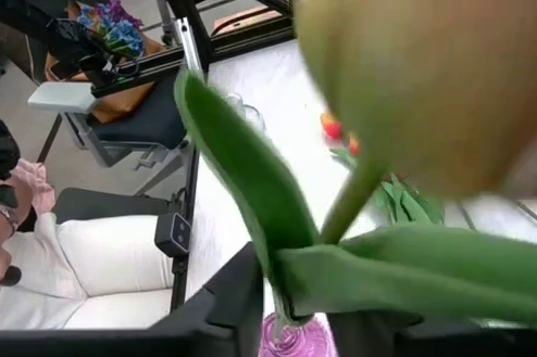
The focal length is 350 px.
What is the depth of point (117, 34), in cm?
114.9
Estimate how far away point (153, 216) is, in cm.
73.2
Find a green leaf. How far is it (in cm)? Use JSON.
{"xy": [258, 179], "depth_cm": 8.3}
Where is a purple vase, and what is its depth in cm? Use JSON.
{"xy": [299, 356], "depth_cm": 26.9}
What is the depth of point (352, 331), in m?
0.08
